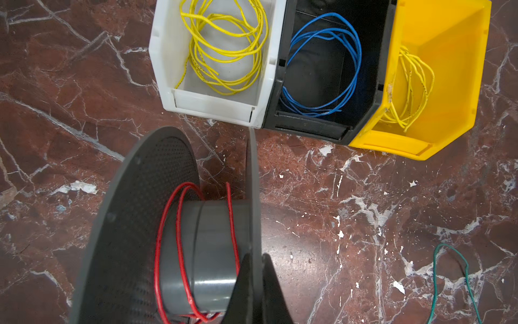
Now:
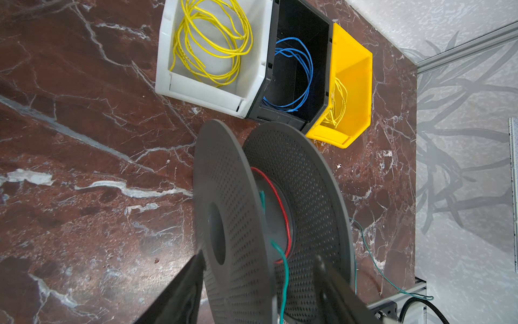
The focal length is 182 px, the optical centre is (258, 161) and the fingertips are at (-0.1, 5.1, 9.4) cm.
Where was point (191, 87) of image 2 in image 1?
[195, 102]
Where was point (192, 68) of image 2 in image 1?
[205, 78]
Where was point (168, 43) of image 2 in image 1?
[161, 60]
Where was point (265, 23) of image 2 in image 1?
[278, 7]
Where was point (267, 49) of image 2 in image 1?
[279, 42]
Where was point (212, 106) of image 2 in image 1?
[221, 118]
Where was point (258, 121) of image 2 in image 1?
[279, 131]
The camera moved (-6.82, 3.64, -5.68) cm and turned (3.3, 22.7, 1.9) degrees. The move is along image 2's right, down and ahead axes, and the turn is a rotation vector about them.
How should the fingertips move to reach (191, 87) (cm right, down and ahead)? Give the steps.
Same point in image 1: (195, 102)
Lens distortion: small
With the camera's turn undone = (195, 102) rotated by (-3.3, -22.7, -1.9) degrees = (95, 104)
Shift in x = 95 - 191 = -96 px
Pixels from centre = 95 - 258 = -163 px
Depth = (focal length × move right - pixels from centre × move ahead) / shift = (182 × (-6.82) - (-163) × (-5.68)) / (-96) = (-1241.24 - 925.84) / (-96) = -2167.08 / (-96) = 22.6 cm
Right of the camera ≈ -8.3 cm
Down from the camera ≈ -8.6 cm
From the fingertips = (right, down, depth) - fingertips = (-8.3, -8.6, 22.6) - (-0.1, 5.1, 9.4) = (-8.2, -13.7, 13.2) cm
Would closing now pinch that exact spot? no
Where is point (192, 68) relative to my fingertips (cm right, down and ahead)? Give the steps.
Same point in image 1: (205, 78)
Lens distortion: small
With the camera's turn undone = (205, 78) rotated by (-3.3, -22.7, -1.9) degrees = (111, 76)
Shift in x = 111 - 192 = -81 px
Pixels from centre = 111 - 258 = -147 px
Depth = (focal length × move right - pixels from centre × move ahead) / shift = (182 × (-6.82) - (-147) × (-5.68)) / (-81) = (-1241.24 - 834.96) / (-81) = -2076.2 / (-81) = 25.6 cm
Right of the camera ≈ -9.3 cm
Down from the camera ≈ -12.3 cm
From the fingertips = (right, down, depth) - fingertips = (-9.3, -12.3, 25.6) - (-0.1, 5.1, 9.4) = (-9.2, -17.4, 16.2) cm
Would closing now pinch that exact spot? no
